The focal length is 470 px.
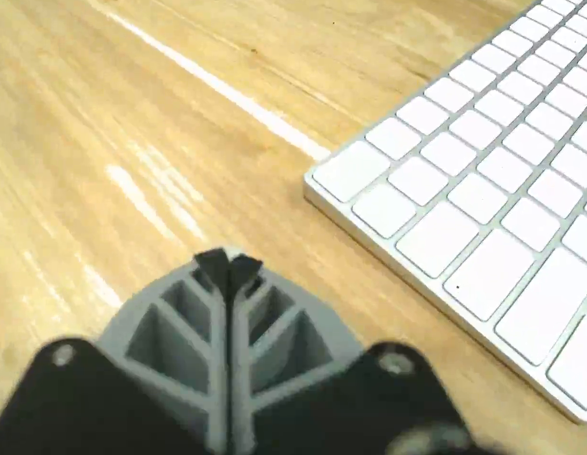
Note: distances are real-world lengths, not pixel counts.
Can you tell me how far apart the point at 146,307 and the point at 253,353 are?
2.4cm

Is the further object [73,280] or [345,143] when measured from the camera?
[345,143]

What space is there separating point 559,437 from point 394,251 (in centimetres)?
6.9

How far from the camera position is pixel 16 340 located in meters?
0.139

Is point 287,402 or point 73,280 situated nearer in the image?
point 287,402

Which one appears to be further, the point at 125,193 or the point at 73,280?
the point at 125,193

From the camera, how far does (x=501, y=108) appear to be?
0.629 ft

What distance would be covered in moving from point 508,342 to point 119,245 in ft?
0.415

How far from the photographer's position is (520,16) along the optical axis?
0.233m

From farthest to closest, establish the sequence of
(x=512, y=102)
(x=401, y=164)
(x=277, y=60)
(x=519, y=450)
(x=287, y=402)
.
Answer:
(x=277, y=60), (x=512, y=102), (x=401, y=164), (x=519, y=450), (x=287, y=402)

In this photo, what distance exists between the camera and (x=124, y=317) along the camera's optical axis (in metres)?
0.091

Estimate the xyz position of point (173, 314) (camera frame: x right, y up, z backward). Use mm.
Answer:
(-24, -18, -95)

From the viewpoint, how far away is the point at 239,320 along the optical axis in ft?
0.322

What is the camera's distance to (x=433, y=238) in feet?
0.514

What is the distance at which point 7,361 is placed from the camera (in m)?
0.135

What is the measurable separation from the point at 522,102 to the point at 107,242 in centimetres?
17.7

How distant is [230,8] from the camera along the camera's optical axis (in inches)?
9.91

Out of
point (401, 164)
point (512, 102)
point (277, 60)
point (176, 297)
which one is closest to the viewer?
point (176, 297)

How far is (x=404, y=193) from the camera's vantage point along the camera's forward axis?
166 mm

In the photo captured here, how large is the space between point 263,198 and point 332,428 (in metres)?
0.112

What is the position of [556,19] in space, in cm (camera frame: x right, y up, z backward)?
(14.3, 10.6, -23.3)

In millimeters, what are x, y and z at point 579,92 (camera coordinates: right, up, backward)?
(129, 57, -201)

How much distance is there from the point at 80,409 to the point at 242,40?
0.208 metres
